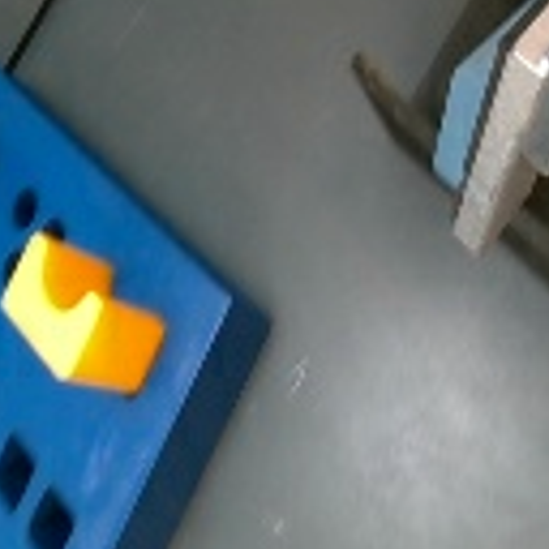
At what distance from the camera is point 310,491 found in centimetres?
33.8

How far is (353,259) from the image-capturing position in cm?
34.6

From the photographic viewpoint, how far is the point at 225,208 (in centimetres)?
38.1

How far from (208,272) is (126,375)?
53 millimetres

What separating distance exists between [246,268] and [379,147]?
8.7 centimetres

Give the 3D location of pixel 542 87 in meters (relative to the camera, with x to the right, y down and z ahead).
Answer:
(0.039, -0.021, 0.096)

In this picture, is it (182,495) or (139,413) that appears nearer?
(139,413)

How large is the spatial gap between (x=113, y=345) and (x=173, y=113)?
0.144 m

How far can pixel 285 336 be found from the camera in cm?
35.5

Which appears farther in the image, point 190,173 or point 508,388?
point 190,173

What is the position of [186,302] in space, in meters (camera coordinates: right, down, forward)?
(-0.042, 0.009, 0.324)

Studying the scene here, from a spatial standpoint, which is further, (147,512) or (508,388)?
(147,512)

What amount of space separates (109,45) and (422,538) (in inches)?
11.55

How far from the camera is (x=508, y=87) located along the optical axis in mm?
101

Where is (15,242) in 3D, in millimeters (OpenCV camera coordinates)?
(-144, -14, 373)

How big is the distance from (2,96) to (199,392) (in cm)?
19.0

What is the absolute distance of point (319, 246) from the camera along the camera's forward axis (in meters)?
0.354

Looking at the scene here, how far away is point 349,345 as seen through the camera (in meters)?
0.341

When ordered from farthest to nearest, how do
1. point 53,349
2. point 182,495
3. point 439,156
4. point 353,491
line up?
1. point 182,495
2. point 353,491
3. point 53,349
4. point 439,156

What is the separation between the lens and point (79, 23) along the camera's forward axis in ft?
1.467

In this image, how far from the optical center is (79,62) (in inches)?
17.40

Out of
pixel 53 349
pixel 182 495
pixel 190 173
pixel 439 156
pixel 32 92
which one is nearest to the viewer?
pixel 439 156

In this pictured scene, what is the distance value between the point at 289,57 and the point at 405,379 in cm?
15.0
